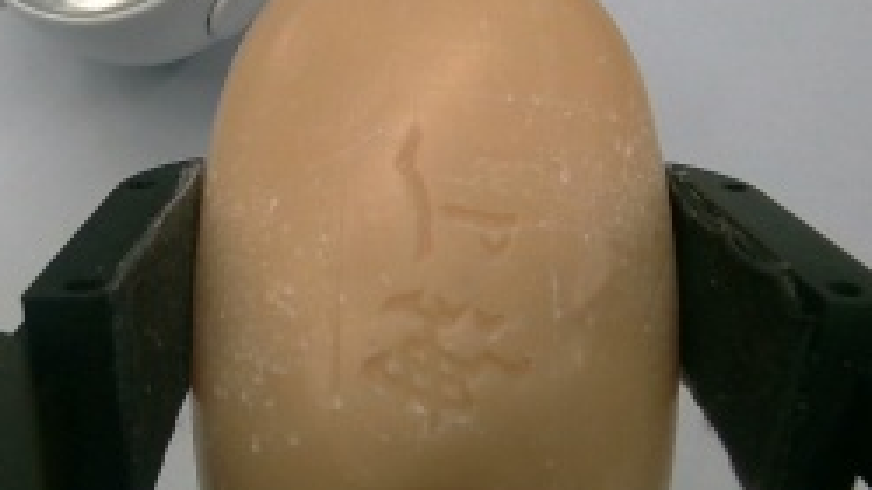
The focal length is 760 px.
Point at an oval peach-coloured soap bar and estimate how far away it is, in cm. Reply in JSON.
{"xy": [436, 379], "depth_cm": 7.7}
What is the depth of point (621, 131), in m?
0.093
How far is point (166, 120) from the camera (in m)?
0.210
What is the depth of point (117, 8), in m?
0.166
